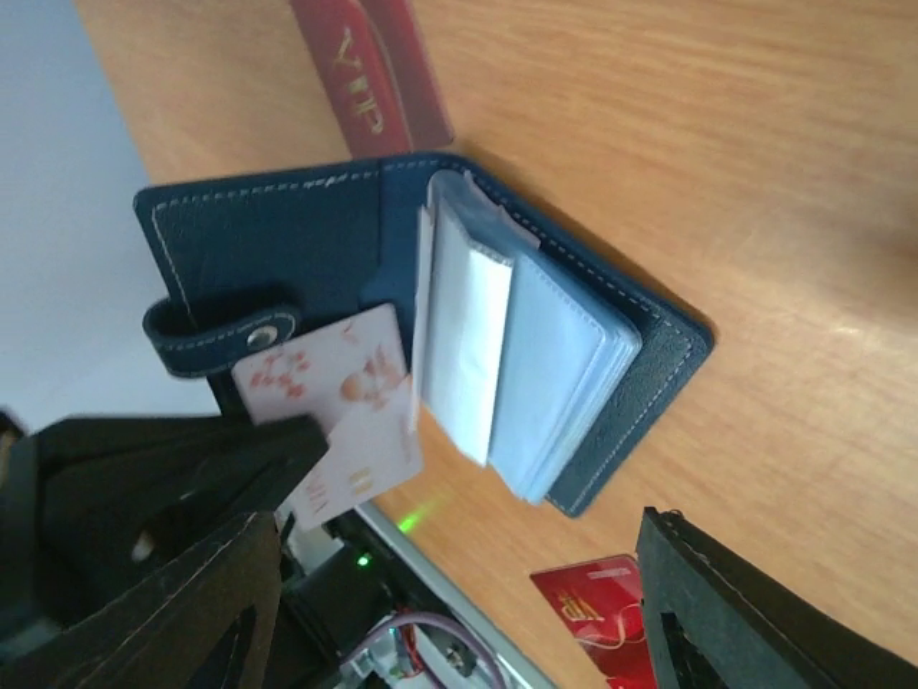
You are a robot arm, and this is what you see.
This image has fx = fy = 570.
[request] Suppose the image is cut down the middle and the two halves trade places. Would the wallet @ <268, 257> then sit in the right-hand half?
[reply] yes
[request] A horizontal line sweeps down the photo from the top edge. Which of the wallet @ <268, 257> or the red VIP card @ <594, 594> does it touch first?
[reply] the wallet
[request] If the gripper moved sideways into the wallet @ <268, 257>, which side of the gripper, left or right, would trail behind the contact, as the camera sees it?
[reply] right
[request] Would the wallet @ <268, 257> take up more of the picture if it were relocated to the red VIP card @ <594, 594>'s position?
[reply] no
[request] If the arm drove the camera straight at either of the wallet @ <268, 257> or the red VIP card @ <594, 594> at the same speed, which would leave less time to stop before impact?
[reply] the wallet
